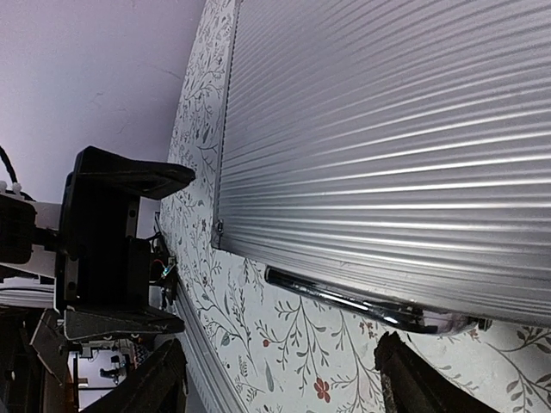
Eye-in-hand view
### Which has more distance from the camera: pixel x=394, y=397 or pixel x=228, y=147? Reply in plain English.
Of pixel x=228, y=147 and pixel x=394, y=397, the camera is farther from pixel x=228, y=147.

### What distance separates pixel x=87, y=137 from the camera, in centimeters? Reply in plain English.
Seen from the camera, pixel x=87, y=137 lies at a depth of 61.1 centimeters.

### Is pixel x=380, y=188 at a shallower depth than pixel x=226, y=268? (Y/N)
Y

### what depth is pixel x=52, y=269 at
[centimeters] Reply in plain English.
The estimated depth of pixel x=52, y=269 from the camera is 16.5 centimeters.

